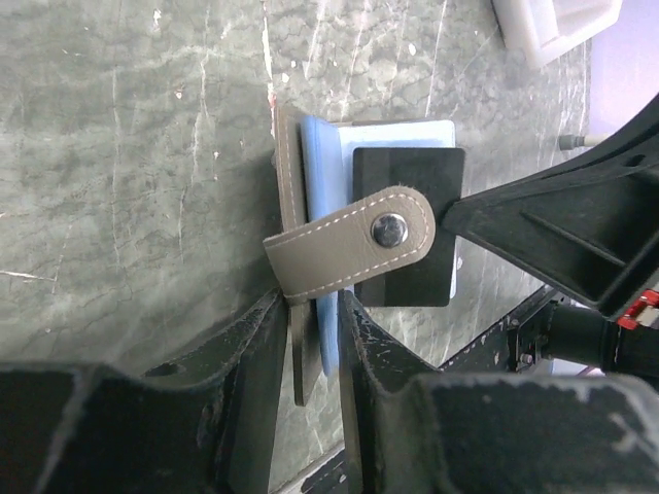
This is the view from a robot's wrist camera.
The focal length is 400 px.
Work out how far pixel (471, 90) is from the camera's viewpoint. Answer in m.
About 0.31 meters.

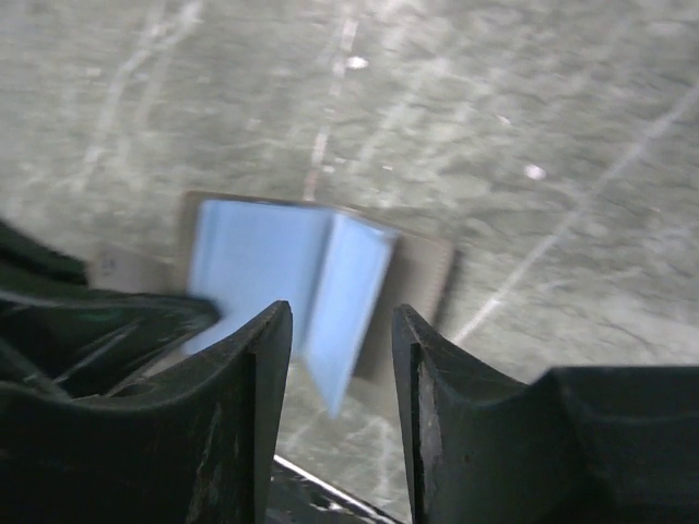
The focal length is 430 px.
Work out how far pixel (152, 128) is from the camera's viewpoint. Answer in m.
About 0.30 meters.

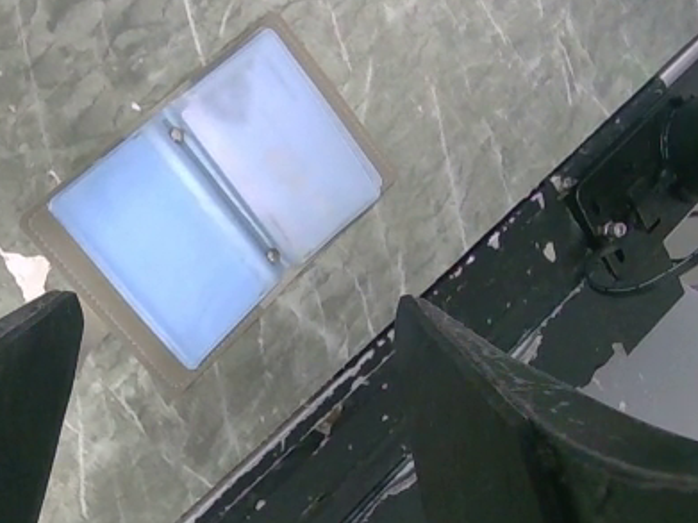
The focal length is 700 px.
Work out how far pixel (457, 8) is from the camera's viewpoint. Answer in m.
About 0.39 meters.

